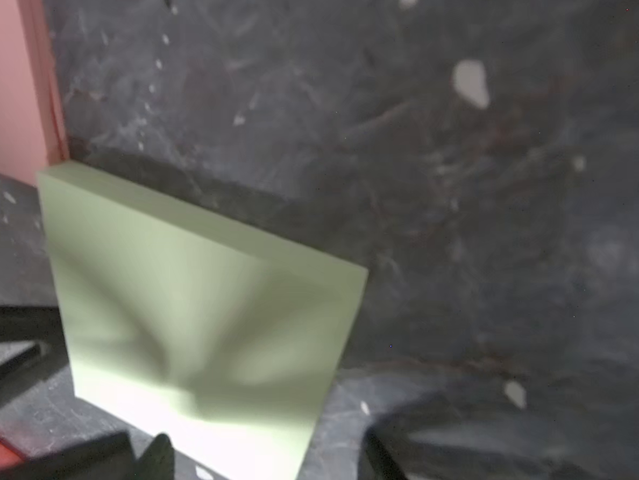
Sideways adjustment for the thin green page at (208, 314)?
1.5 cm left.
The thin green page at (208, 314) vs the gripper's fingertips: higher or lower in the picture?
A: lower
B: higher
B
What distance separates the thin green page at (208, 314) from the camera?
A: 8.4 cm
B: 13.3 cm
A
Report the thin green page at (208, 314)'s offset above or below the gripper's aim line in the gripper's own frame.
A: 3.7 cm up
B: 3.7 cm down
A
